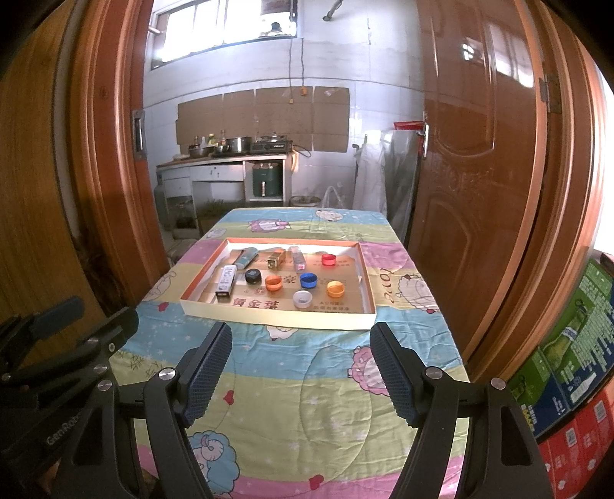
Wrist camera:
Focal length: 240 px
Operator: How distant is point <175, 225> from point <256, 265>? Measure in m. Reply in plain English.
Robot: The Euclidean distance from point <256, 265> to point <175, 225> measures 2.1 metres.
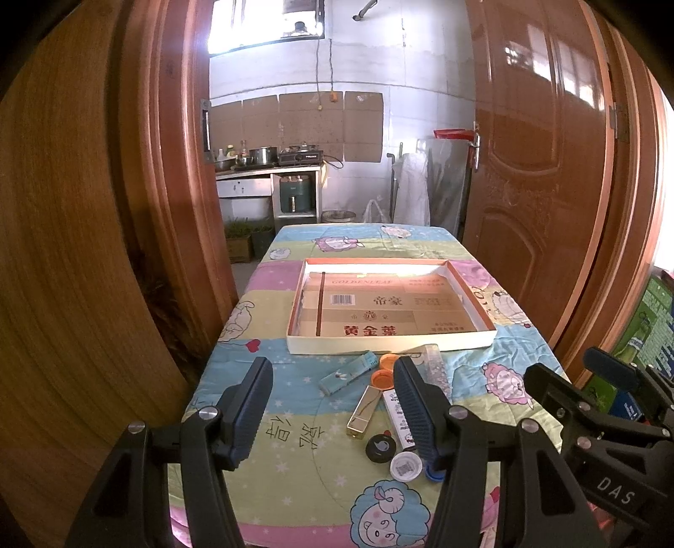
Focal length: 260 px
Operator: How distant is point <432, 206> from point <258, 189>? Measure in m. Reply in plain English.
Robot: The Euclidean distance from point <258, 189> to point <432, 206> measures 1.3 metres.
